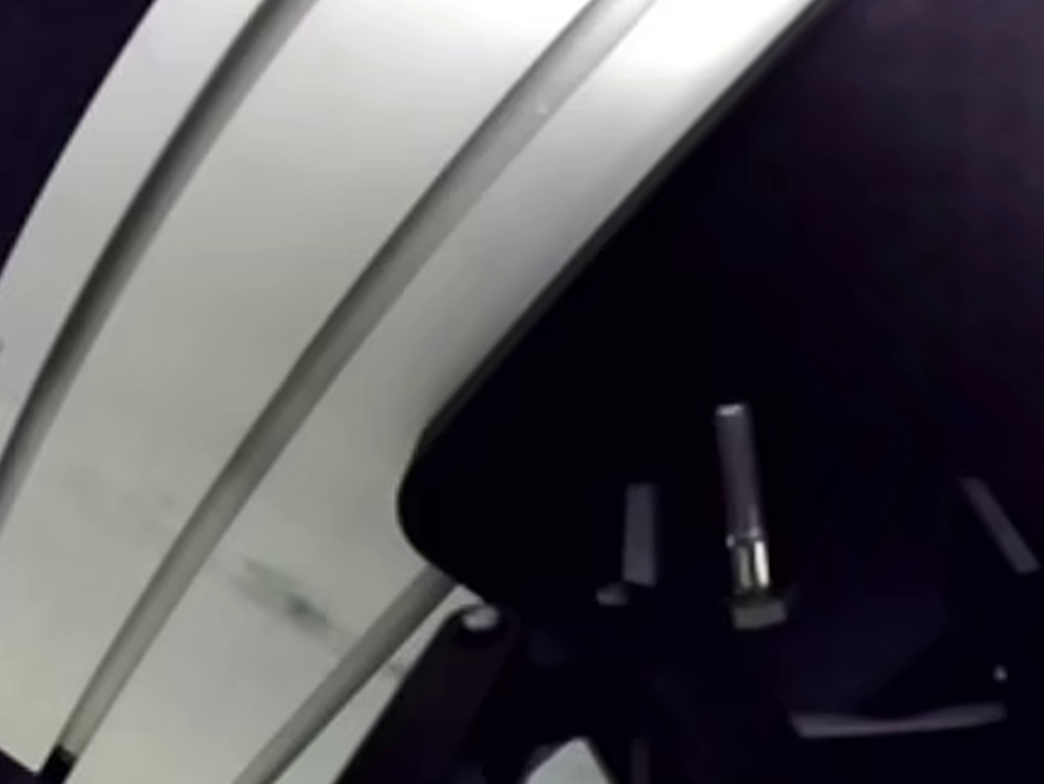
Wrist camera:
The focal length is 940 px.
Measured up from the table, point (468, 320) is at 0.0 centimetres.
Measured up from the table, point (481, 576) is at 1.6 centimetres.
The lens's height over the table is 17.7 centimetres.
